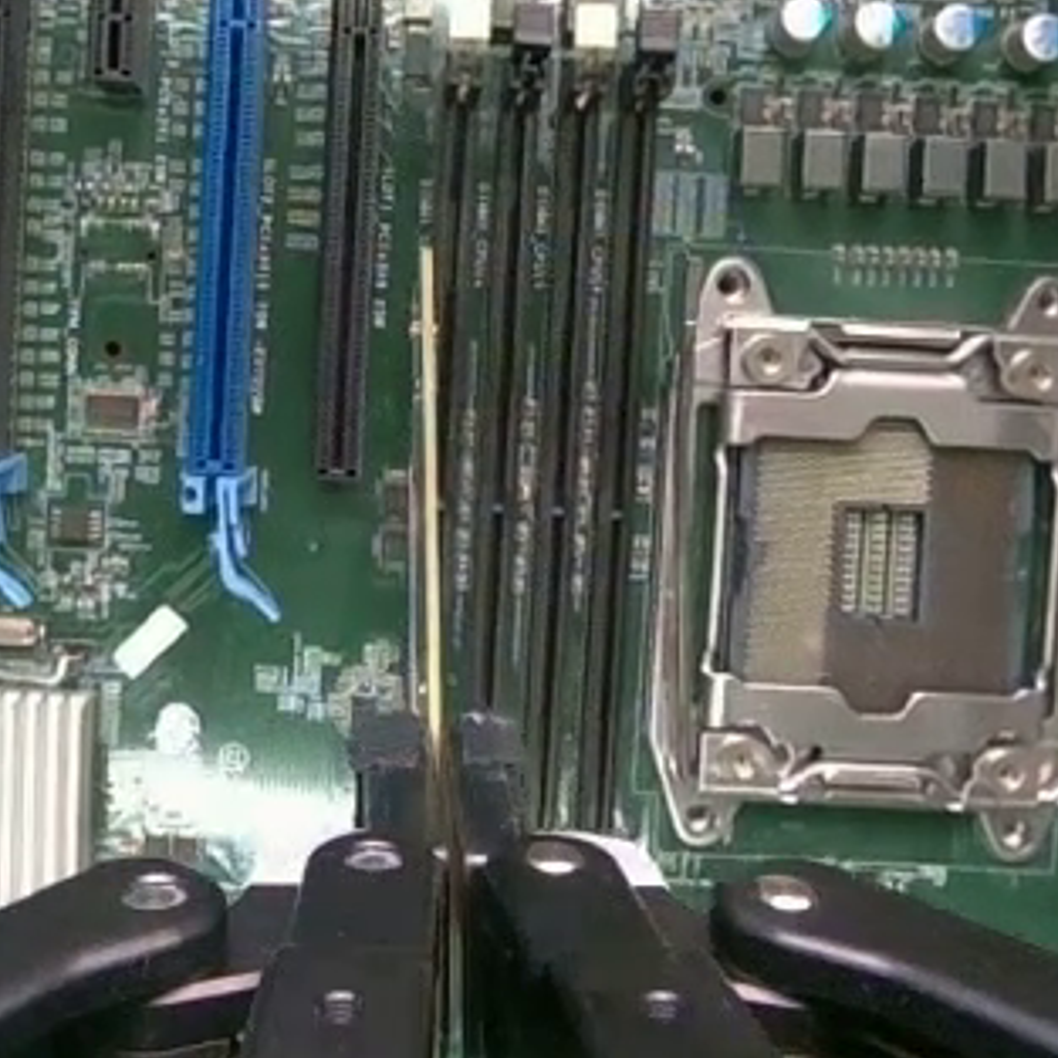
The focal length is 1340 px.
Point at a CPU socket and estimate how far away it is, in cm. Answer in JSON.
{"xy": [880, 485], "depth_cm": 23.2}
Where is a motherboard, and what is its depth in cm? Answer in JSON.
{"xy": [562, 272], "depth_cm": 23.3}
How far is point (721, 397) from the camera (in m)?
0.232
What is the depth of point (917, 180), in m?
0.231
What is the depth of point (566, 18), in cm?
22.8
